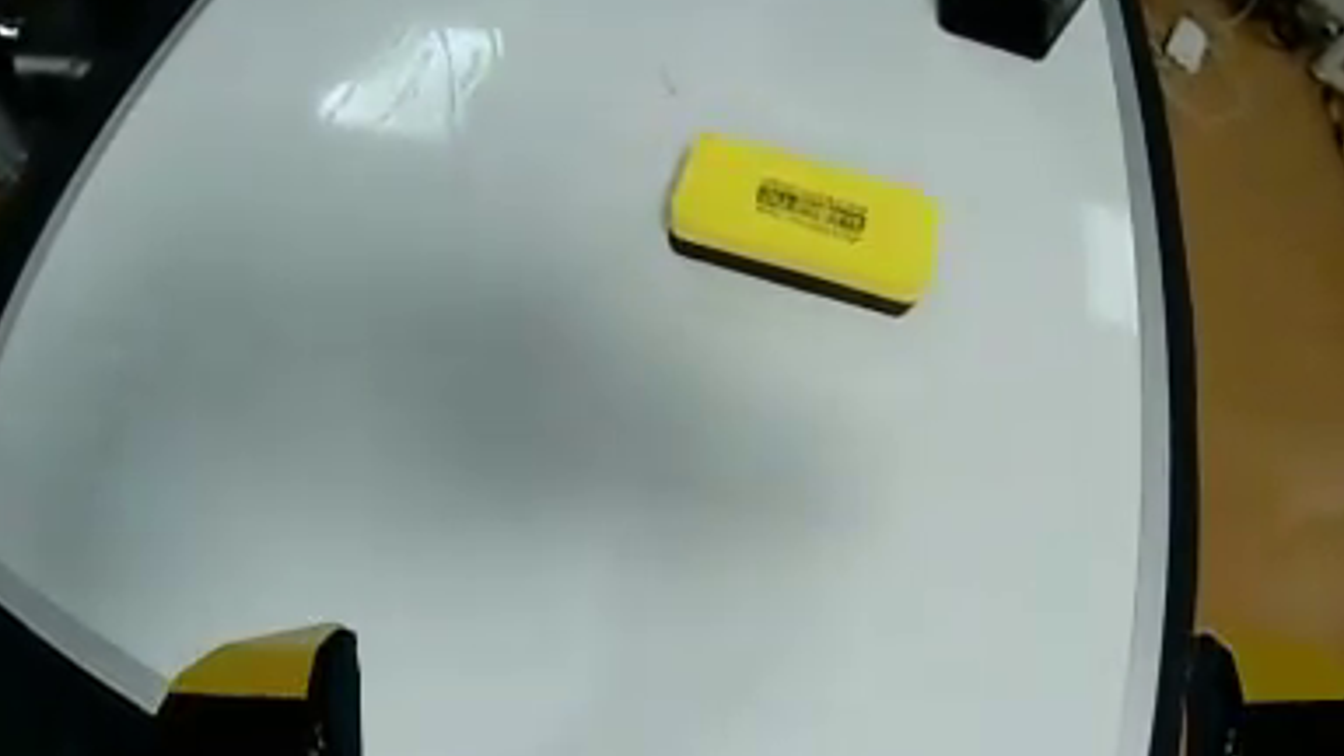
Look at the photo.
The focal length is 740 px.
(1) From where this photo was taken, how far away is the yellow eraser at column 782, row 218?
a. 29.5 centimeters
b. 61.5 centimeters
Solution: a
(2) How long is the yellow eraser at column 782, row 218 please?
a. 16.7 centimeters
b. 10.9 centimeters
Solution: b
